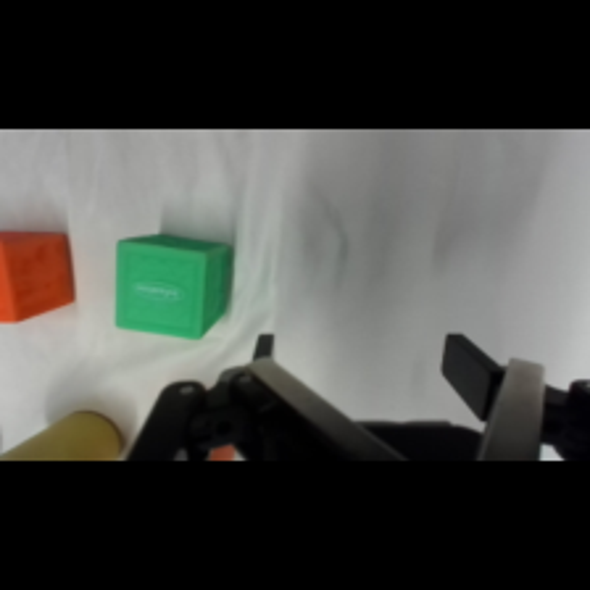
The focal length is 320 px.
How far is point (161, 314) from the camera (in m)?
0.19
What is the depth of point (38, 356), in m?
0.26
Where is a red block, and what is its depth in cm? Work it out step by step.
Position in the image: (35, 275)
Opposite edges: (36, 233), (36, 314)
Span in the image = 314 − 233 = 81 px
True span ≈ 5.7 cm
Depth = focal length × true span / span in the image = 320 × 5.7 / 81 = 22.5 cm
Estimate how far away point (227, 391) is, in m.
0.11
